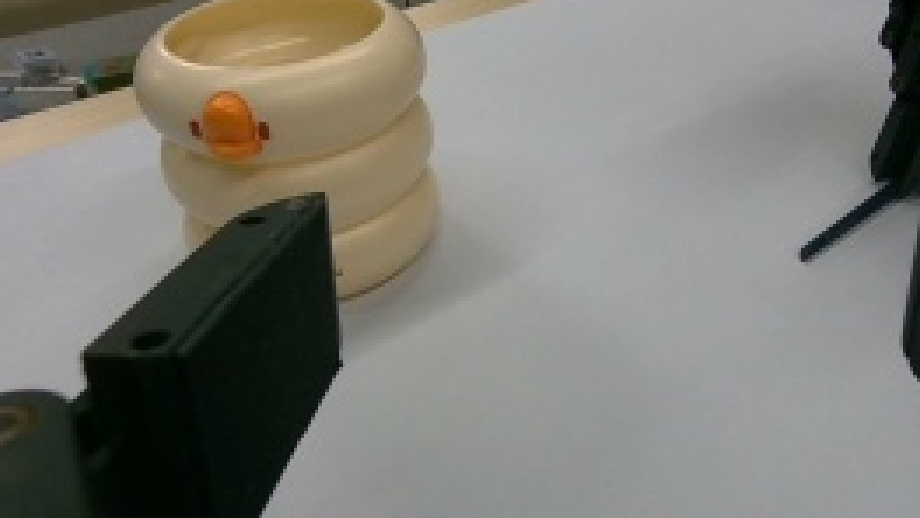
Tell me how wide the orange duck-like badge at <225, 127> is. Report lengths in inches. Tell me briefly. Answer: About 0.9 inches, judging by the image.
